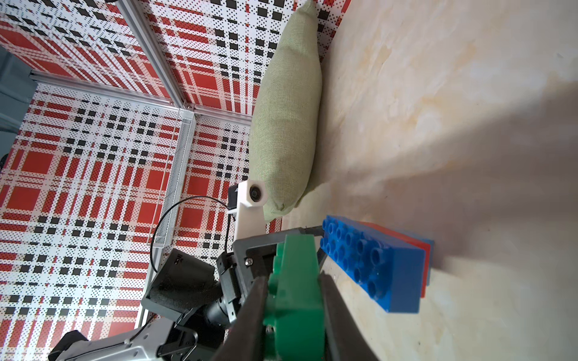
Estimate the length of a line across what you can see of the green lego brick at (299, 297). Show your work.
True size ≈ 2.1 cm
Opposite edges: (267, 297), (322, 297)
Size in the image = 322 - 267 = 55 px
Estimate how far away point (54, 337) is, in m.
0.61
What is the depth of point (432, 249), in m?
0.15
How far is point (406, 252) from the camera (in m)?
0.11
